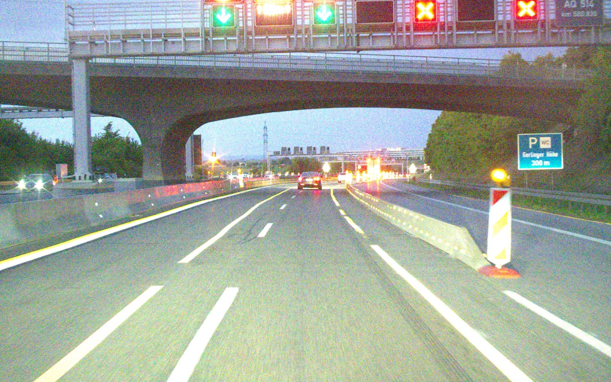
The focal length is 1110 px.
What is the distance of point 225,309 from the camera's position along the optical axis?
1250cm

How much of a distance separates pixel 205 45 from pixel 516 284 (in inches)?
1040

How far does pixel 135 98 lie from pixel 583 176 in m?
26.4

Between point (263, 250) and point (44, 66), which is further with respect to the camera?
point (44, 66)

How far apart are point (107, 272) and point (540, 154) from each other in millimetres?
48625

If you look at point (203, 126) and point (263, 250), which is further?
point (203, 126)

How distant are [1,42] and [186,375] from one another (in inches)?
2182

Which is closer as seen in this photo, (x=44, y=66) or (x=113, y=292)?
(x=113, y=292)

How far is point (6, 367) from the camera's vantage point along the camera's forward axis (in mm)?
8688

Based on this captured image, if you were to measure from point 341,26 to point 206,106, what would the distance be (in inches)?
1148

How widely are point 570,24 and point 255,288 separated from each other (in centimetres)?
2794

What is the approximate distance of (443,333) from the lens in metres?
10.7

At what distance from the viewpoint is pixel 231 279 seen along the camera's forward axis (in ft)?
51.4

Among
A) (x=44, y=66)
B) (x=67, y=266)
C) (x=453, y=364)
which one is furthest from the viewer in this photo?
(x=44, y=66)

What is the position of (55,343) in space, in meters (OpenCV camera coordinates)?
(-2.27, 1.37, 10.10)

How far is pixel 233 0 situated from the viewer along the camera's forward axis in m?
39.7

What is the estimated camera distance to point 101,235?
25.6 m

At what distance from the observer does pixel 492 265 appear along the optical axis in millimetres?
16408

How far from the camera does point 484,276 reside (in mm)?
16400

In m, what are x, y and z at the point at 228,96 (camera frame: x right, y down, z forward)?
(-4.75, -5.81, 68.50)

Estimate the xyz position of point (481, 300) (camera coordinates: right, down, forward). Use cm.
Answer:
(212, 131, 1340)

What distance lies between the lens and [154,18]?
131 ft

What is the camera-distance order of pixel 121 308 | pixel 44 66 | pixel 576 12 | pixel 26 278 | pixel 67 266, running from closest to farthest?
pixel 121 308 → pixel 26 278 → pixel 67 266 → pixel 576 12 → pixel 44 66
